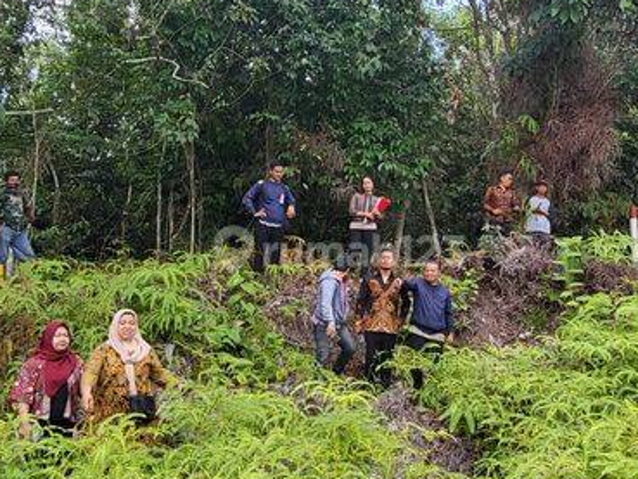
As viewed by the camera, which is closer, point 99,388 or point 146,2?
point 99,388

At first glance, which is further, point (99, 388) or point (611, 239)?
point (611, 239)

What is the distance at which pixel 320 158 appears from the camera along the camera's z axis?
11171 millimetres

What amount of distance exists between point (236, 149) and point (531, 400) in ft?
25.1

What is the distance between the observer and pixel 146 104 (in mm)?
11094

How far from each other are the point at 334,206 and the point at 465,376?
6.53 meters

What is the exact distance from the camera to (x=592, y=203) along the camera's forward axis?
39.7 feet

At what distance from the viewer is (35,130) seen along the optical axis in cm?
1147

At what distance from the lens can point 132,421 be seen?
508 centimetres

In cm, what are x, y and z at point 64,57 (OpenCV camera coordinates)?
(-425, -304, 1282)

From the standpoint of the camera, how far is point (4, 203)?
970 centimetres

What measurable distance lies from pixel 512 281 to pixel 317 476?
6004mm

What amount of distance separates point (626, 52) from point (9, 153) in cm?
1020

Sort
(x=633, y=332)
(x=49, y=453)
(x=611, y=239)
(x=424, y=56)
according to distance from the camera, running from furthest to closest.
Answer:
(x=424, y=56)
(x=611, y=239)
(x=633, y=332)
(x=49, y=453)

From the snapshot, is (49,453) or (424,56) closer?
(49,453)

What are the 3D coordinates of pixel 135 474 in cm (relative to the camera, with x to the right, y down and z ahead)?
(-99, 127, 409)

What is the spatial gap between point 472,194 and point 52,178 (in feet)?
24.9

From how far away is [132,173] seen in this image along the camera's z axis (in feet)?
40.3

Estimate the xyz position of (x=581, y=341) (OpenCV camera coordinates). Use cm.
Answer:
(221, 86, 628)

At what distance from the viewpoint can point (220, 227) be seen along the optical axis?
12395mm

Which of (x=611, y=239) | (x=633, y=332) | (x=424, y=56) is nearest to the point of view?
(x=633, y=332)

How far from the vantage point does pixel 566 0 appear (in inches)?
443

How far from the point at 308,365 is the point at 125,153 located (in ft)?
19.2
